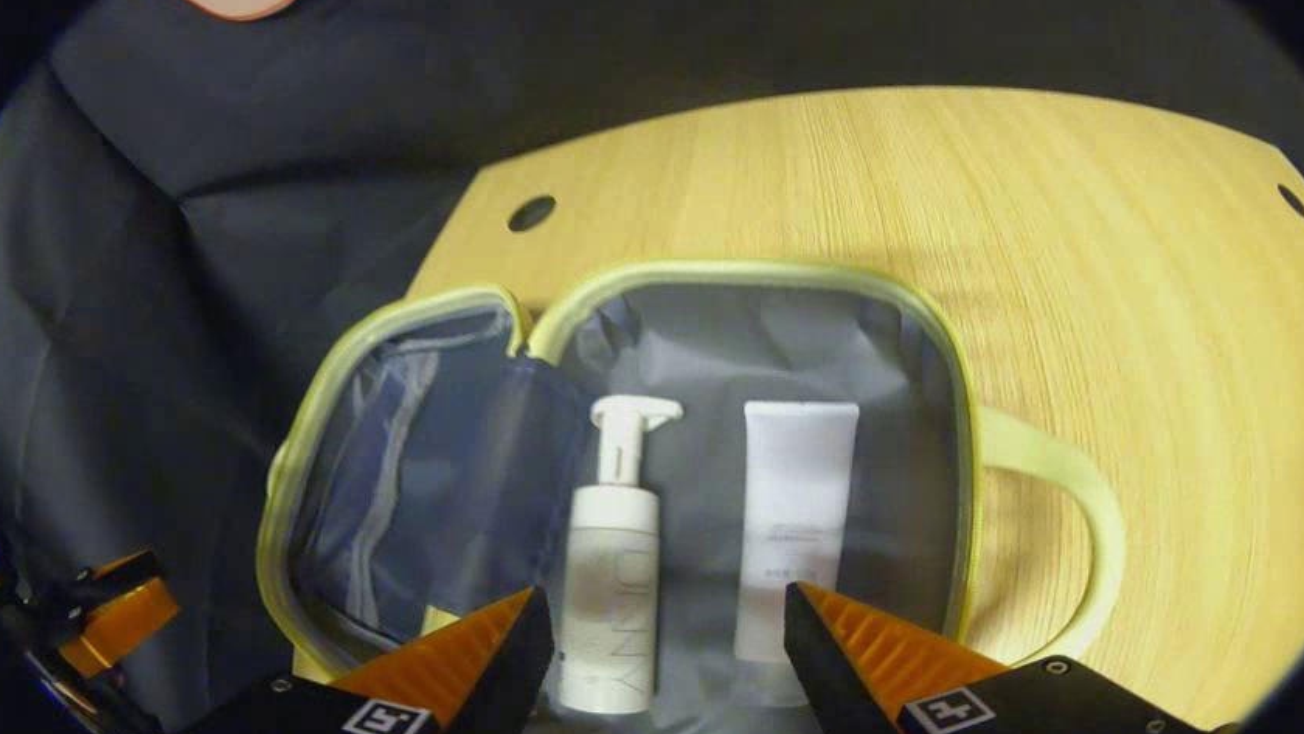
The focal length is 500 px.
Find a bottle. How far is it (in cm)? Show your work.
Position in the image: (610, 529)
Opposite edges: (567, 549), (657, 558)
Apparent size = √((657 − 567)² + (558 − 549)²) = 90 px
True size ≈ 4.1 cm
Depth = focal length × true size / apparent size = 500 × 4.1 / 90 = 22.8 cm
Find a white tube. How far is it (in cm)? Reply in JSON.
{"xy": [797, 436], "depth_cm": 23.8}
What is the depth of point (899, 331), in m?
0.23
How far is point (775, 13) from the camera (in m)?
0.28
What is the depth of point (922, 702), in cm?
6.6
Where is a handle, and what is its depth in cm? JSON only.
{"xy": [1017, 449], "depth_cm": 17.9}
